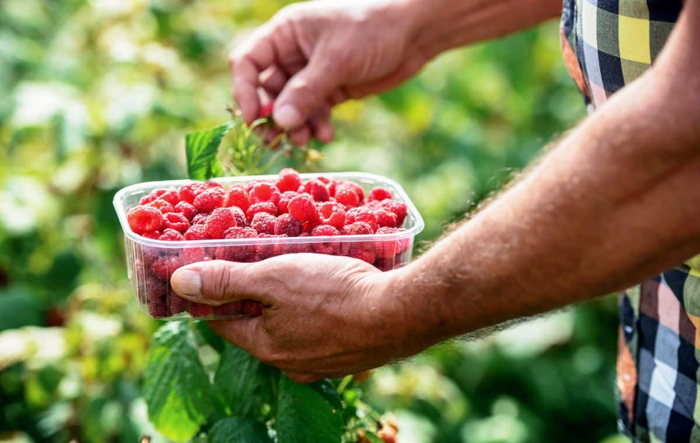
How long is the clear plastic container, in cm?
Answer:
17.5 centimeters.
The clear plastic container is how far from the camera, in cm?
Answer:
66.1 centimeters.
